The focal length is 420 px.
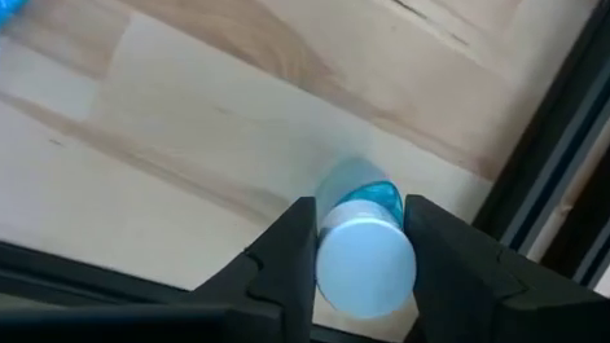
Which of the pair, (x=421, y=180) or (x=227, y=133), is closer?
(x=227, y=133)

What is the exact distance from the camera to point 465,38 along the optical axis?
20.4 centimetres

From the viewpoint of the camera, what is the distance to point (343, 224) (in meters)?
0.09

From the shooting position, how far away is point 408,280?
9.2cm

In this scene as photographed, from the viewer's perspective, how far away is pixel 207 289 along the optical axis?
0.208 ft

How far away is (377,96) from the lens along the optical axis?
0.20 metres

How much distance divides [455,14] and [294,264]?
174 mm

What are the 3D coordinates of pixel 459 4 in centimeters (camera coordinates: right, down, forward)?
(7.5, -8.1, 19.6)

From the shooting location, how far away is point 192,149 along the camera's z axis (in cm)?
19.0

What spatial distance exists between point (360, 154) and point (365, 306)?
0.13 metres

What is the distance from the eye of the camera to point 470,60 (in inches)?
8.25

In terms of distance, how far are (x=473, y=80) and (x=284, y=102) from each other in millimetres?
102

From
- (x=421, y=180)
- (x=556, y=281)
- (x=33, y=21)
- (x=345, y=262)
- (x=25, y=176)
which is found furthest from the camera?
(x=421, y=180)

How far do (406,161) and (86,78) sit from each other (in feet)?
0.51

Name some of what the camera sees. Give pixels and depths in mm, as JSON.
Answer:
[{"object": "dark frame rail", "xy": [566, 153], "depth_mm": 215}, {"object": "white cap", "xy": [365, 256], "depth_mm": 91}]

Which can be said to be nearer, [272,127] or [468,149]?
[272,127]

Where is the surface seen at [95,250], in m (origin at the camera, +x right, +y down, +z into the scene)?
(-0.094, 0.035, 0.196)

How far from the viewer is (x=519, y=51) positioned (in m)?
0.21
